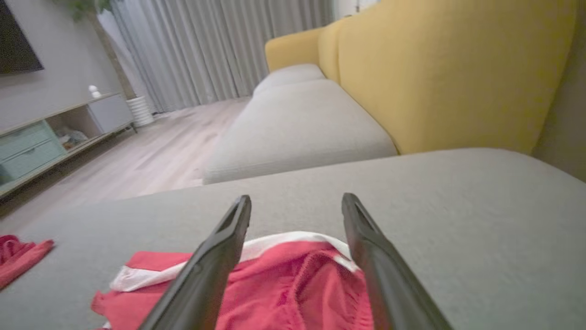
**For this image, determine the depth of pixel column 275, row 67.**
2.751 m, roughly.

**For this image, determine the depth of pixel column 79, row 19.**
2.443 m, roughly.

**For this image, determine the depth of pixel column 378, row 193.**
0.333 m, roughly.

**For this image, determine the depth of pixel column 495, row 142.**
0.502 m, roughly.

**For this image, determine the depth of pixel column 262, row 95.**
1.290 m, roughly.

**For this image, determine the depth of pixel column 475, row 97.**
0.455 m, roughly.

